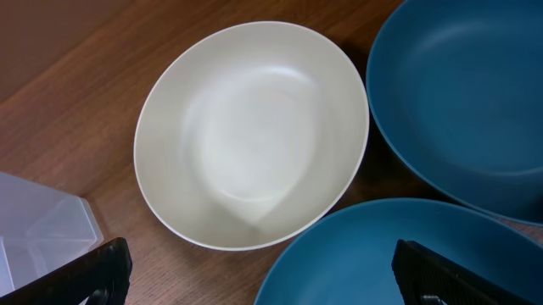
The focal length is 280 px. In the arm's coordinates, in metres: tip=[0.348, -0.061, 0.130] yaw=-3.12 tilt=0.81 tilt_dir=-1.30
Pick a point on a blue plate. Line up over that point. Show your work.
Blue plate: at (331, 269)
Where the gripper would land: (306, 252)
Error right in the picture ≈ 0.015 m
Error up in the picture ≈ -0.012 m
Picture right, in the arm's axes = (cos(yaw), sin(yaw)) = (cos(-3.12), sin(-3.12)) = (-1.000, -0.022)
Picture up, in the arm's axes = (-sin(yaw), cos(yaw)) = (0.022, -1.000)
Move = error right * picture right + error up * picture up = 0.015 * (-1.000, -0.022) + (-0.012) * (0.022, -1.000) = (-0.015, 0.012) m
Goal = tip + move = (0.348, -0.061) + (-0.015, 0.012) = (0.333, -0.049) m
Length of the move = sqrt((-0.015)^2 + 0.012^2) = 0.019 m
Lined up before moving (within 0.02 m)? 0.019 < 0.02, so yes
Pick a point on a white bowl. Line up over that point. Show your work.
White bowl: at (253, 124)
Where the gripper would land: (306, 252)
Error right in the picture ≈ -0.054 m
Error up in the picture ≈ 0.120 m
Picture right, in the arm's axes = (cos(yaw), sin(yaw)) = (cos(-3.12), sin(-3.12)) = (-1.000, -0.022)
Picture up, in the arm's axes = (-sin(yaw), cos(yaw)) = (0.022, -1.000)
Move = error right * picture right + error up * picture up = -0.054 * (-1.000, -0.022) + 0.120 * (0.022, -1.000) = (0.057, -0.119) m
Goal = tip + move = (0.348, -0.061) + (0.057, -0.119) = (0.405, -0.180) m
Length of the move = sqrt(0.057^2 + (-0.119)^2) = 0.132 m
Lined up before moving (within 0.02 m)? 0.132 >= 0.02, so no
